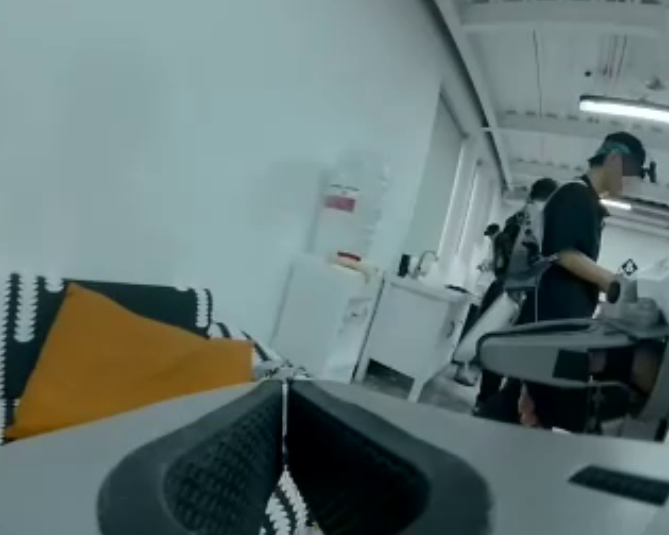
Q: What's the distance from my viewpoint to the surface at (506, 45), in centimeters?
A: 238.3 centimeters
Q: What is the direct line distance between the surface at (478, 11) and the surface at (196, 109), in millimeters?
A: 2447 millimeters
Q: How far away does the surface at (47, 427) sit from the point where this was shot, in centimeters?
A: 44.5 centimeters
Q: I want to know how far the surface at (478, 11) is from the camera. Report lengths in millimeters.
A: 1969 millimeters
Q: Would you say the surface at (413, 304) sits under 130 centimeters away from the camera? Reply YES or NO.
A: NO
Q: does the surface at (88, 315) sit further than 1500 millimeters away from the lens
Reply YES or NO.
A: NO
